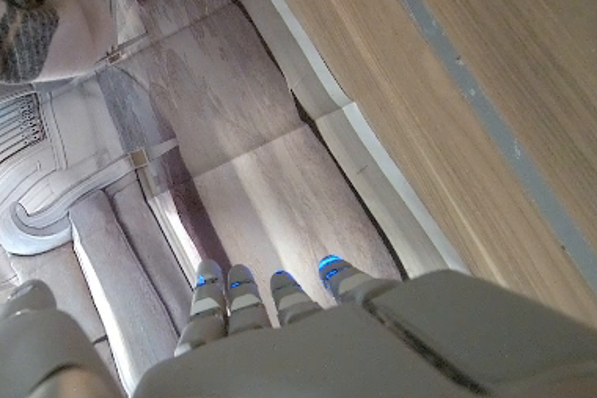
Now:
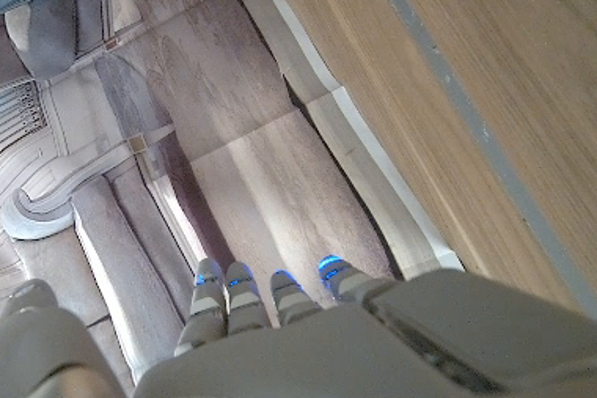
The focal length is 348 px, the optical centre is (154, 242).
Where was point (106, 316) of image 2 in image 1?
[103, 338]
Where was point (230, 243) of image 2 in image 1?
[234, 262]
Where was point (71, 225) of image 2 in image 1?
[69, 241]
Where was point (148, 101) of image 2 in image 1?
[151, 115]
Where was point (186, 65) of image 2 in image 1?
[190, 78]
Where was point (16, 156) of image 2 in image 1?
[14, 169]
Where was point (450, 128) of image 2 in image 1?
[474, 145]
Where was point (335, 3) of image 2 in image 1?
[346, 16]
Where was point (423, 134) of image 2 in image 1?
[443, 152]
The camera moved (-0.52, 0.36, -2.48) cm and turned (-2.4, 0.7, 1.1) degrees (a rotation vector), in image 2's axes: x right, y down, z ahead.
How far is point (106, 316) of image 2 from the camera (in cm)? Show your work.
Match in image 1: (103, 338)
Lens distortion: small, but non-square pixels can throw off triangulation
Depth ≈ 59.5 cm
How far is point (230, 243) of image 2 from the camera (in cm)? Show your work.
Match in image 1: (234, 262)
Lens distortion: small
Corrected for the turn = (234, 262) rotated by (2.4, -0.7, -1.1) degrees = (230, 246)
Shift in y = 246 − 243 = 3 px, too small to triangulate
Depth ≈ 47.1 cm
